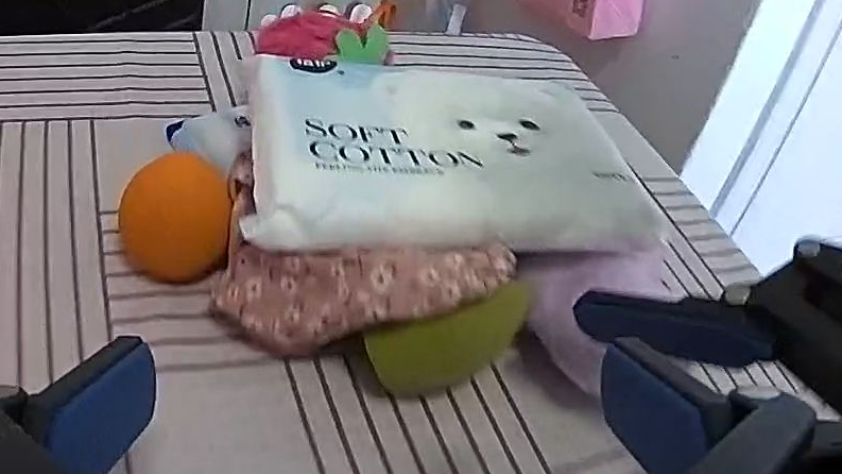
If this image were a map with north pointing down, which of the green ball at (444, 349) or the orange ball at (178, 216) would lie further north?
the green ball
If the robot must leave behind whichever item appears nearer the bottom of the photo, which of the orange ball at (178, 216) or the green ball at (444, 349) does it take?
the orange ball
Suppose the orange ball at (178, 216) is moved to where the green ball at (444, 349) now sits. Which way does it go in the image, right or left?
right
To check whether a tray fits between them, you run a ruler from the green ball at (444, 349) toward the orange ball at (178, 216). Which way in the picture does it point, left or right?
left
